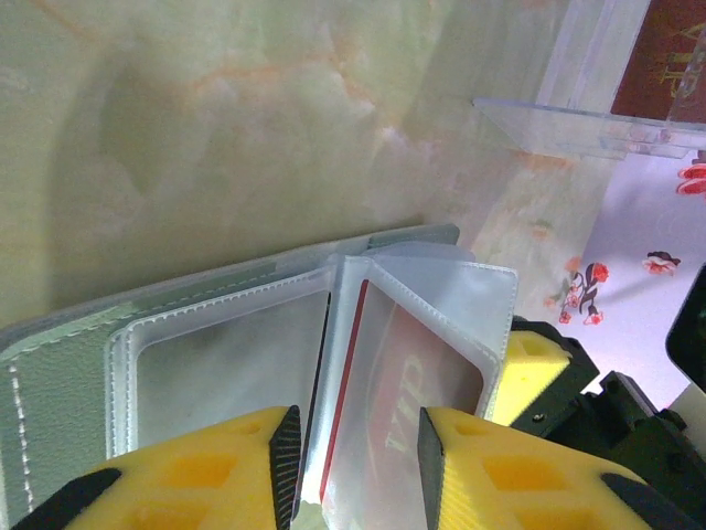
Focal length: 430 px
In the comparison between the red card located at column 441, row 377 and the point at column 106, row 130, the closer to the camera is the point at column 106, row 130.
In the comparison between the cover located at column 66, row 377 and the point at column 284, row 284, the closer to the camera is the cover located at column 66, row 377.
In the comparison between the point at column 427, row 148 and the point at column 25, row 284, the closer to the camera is the point at column 25, row 284.
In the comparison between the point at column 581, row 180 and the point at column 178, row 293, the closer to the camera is the point at column 178, row 293.
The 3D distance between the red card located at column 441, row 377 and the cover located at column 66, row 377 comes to 3.3 in.
